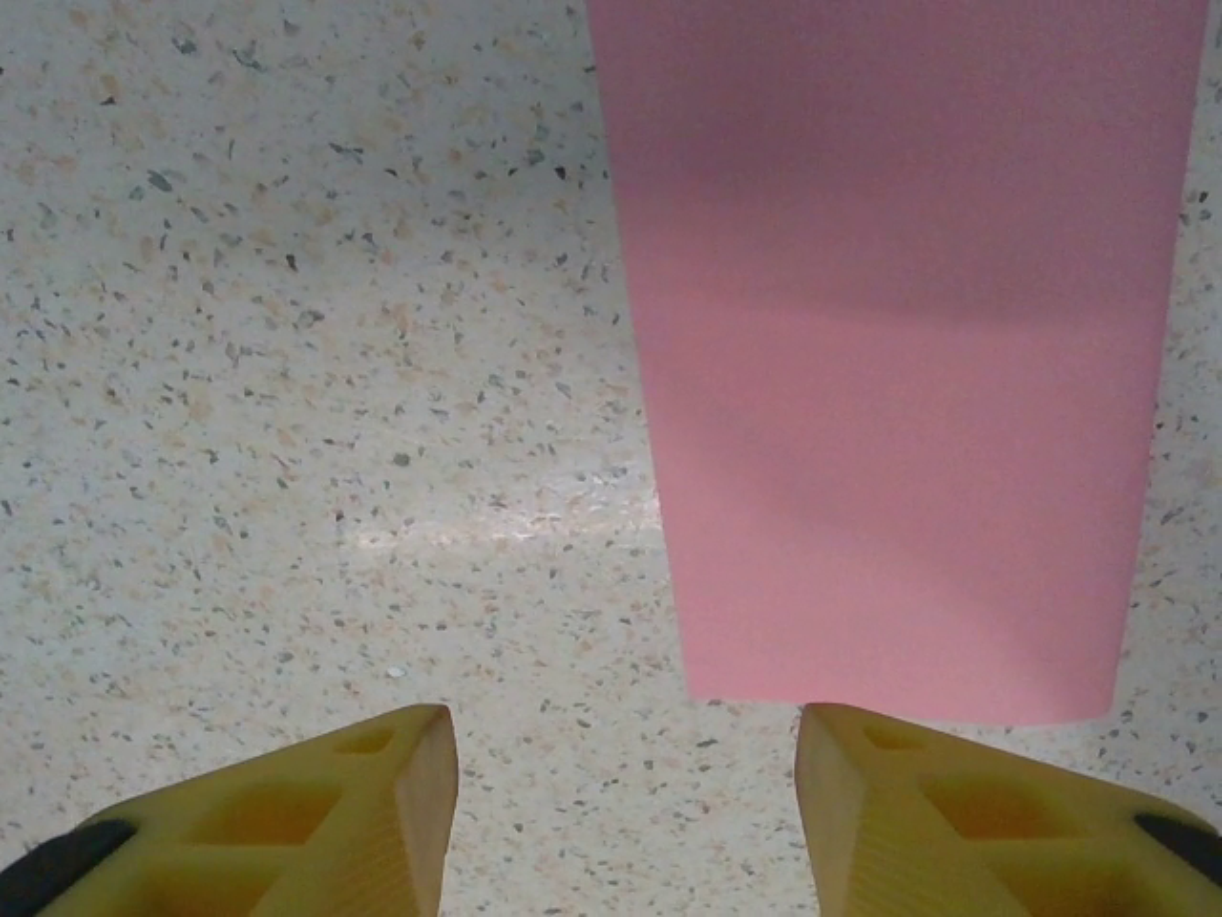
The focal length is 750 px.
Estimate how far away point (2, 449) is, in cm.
17.9
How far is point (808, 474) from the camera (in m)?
0.168
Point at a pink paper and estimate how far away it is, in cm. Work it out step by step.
Location: (898, 211)
Endpoints: (642, 362), (1158, 362)
Span in the image = 1158 - 642 = 516 px
Real span ≈ 10.7 cm
Depth = focal length * real span / span in the image = 750 * 10.7 / 516 = 15.6 cm
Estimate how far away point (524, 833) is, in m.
0.222
